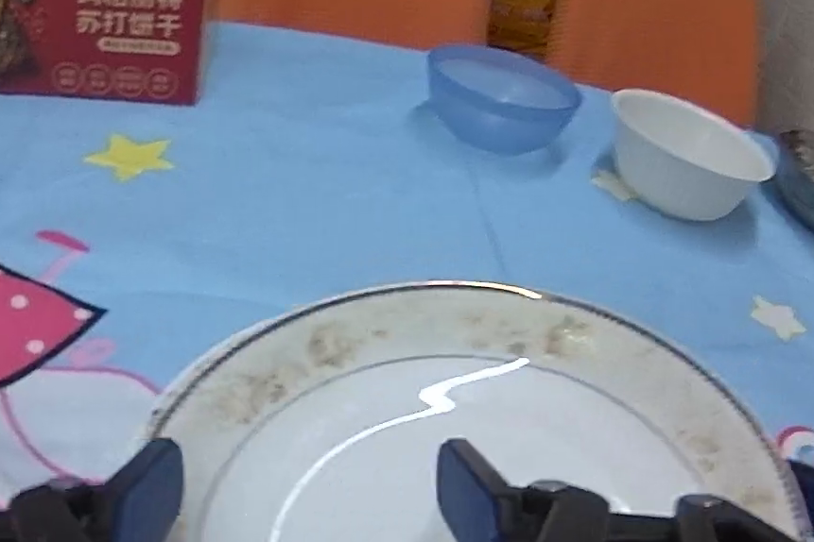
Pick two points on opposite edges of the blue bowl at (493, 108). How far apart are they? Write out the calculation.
Real size ≈ 8.5 cm
Edge pixels: (429, 78), (566, 123)
Size in the image = √((566 - 429)² + (123 - 78)²) = 144 px
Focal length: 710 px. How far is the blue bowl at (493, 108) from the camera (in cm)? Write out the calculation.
Distance from the camera = focal length × real size / size in the image = 710 × 8.5 / 144 = 41.9 cm
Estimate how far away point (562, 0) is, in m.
0.916
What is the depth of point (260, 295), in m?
0.282
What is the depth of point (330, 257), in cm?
31.0
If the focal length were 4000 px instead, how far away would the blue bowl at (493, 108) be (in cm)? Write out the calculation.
Distance from the camera = focal length × real size / size in the image = 4000 × 8.5 / 144 = 236.1 cm
